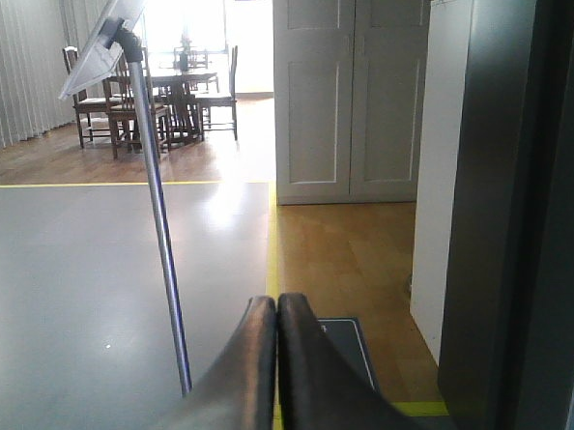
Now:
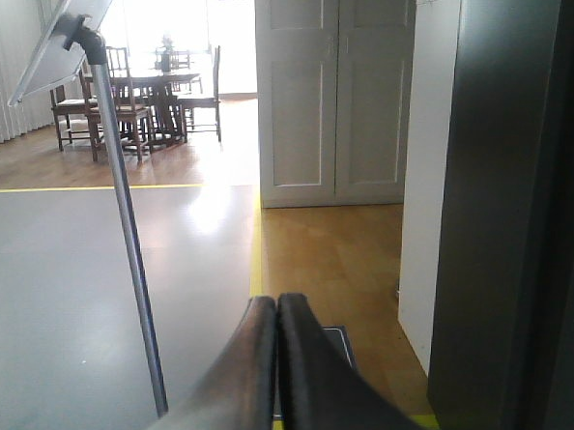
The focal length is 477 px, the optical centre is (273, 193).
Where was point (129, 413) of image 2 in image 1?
[151, 394]
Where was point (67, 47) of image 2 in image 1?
[107, 47]
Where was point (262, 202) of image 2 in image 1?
[278, 199]
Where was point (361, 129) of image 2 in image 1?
[376, 127]
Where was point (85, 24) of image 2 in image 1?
[124, 26]
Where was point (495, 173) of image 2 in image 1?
[502, 167]
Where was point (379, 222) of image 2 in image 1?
[393, 219]
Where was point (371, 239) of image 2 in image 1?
[385, 235]
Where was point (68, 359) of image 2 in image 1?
[93, 344]
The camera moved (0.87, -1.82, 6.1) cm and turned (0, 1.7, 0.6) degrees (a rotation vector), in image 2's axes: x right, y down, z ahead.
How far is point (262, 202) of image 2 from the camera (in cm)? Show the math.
In image 1: (278, 199)
Lens distortion: small
Without the rotation = (278, 199) rotated by (0, -1.7, -0.6) degrees = (264, 199)
Parallax in y = 199 − 202 = -3 px, too small to triangulate
Estimated depth ≈ 288.8 cm
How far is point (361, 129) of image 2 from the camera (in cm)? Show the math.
In image 1: (376, 127)
Lens distortion: small
Without the rotation = (376, 127) rotated by (0, -1.7, -0.6) degrees = (361, 126)
Parallax in y = 126 − 129 = -3 px, too small to triangulate
Estimated depth ≈ 272.1 cm
